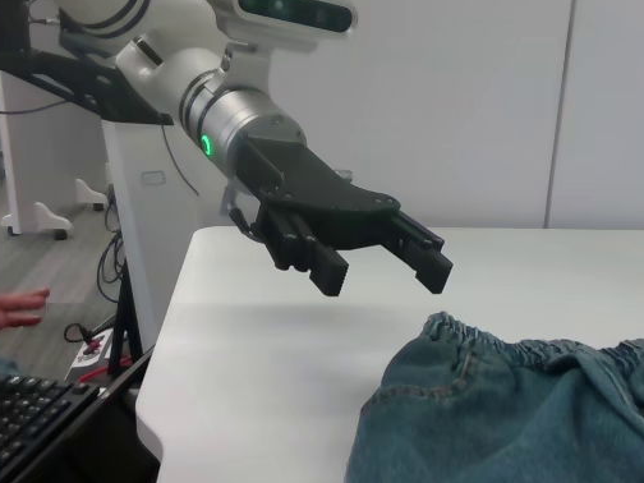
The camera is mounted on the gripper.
How far off is the spot at (498,35) from whoever took this picture?
Answer:
31.3 inches
depth of the keyboard
Answer:
28.8 inches
Camera distance of the spot at (635,187)?
Answer:
33.8 inches
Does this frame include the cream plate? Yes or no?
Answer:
No
